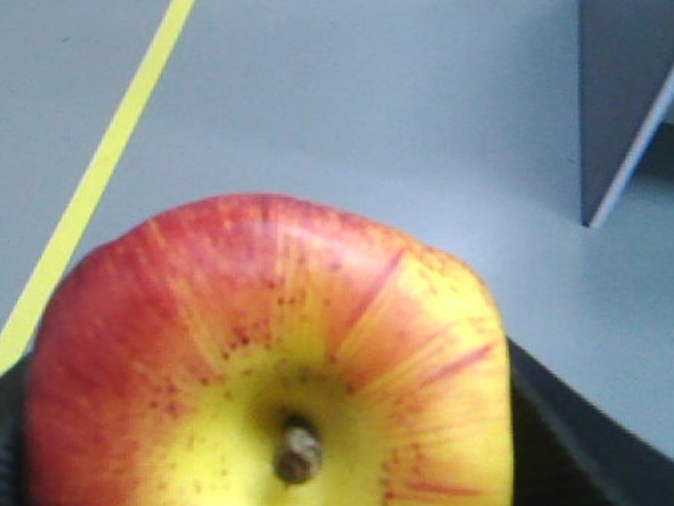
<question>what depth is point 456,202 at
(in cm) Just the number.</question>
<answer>150.9</answer>
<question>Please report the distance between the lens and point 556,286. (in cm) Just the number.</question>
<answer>140.8</answer>
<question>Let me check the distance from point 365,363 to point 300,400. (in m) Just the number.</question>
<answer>0.010</answer>
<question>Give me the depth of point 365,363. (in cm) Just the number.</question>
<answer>9.8</answer>
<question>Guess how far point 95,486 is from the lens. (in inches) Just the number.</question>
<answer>3.6</answer>
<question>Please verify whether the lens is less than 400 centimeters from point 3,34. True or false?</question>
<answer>true</answer>
